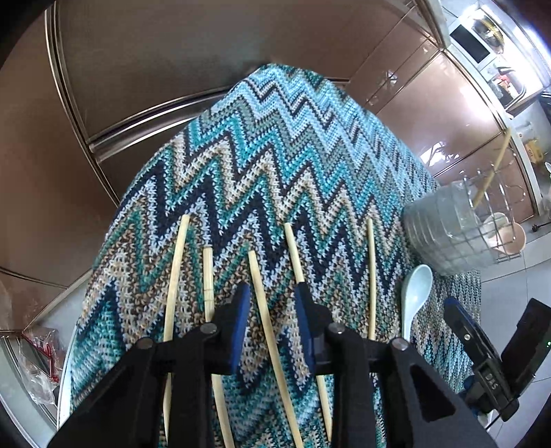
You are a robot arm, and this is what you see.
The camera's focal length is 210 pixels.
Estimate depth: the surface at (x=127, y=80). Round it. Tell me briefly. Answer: The depth of the surface at (x=127, y=80) is 13 cm.
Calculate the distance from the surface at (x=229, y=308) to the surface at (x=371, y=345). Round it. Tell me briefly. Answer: The distance from the surface at (x=229, y=308) to the surface at (x=371, y=345) is 7 cm.
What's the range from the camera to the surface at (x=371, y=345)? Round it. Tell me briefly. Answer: In camera coordinates, the surface at (x=371, y=345) has a depth of 7 cm.
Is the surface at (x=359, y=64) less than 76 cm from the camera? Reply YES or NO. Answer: YES
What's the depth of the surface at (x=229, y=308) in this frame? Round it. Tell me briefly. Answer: Seen from the camera, the surface at (x=229, y=308) lies at a depth of 9 cm.
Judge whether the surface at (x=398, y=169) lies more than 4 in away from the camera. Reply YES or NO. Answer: YES
